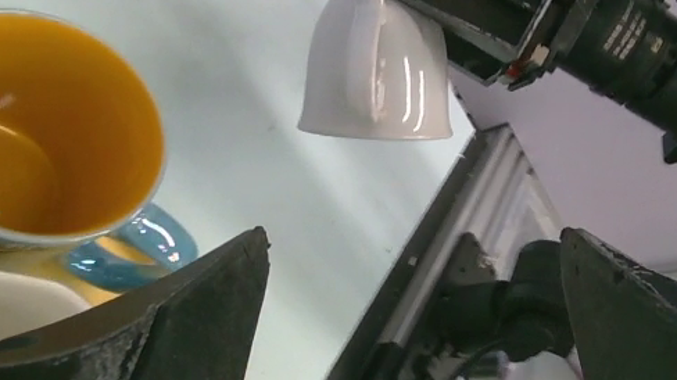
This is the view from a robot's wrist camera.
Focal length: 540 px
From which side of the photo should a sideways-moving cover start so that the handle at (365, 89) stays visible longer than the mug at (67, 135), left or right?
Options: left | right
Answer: left
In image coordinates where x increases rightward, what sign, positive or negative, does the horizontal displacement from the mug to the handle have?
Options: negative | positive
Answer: positive
